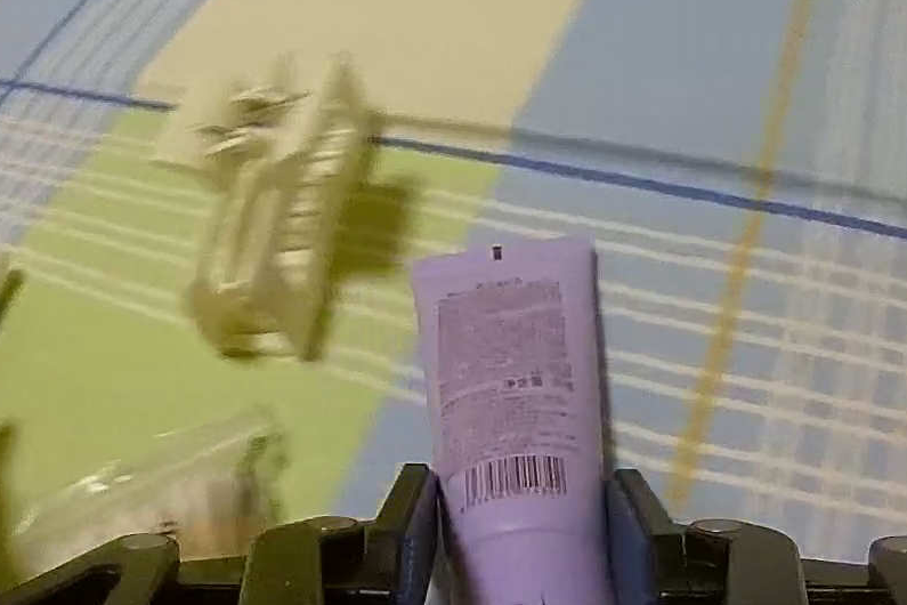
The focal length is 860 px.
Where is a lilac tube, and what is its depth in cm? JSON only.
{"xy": [507, 315], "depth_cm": 16.3}
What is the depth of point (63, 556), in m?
0.176
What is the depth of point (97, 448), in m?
0.195
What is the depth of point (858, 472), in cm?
16.6
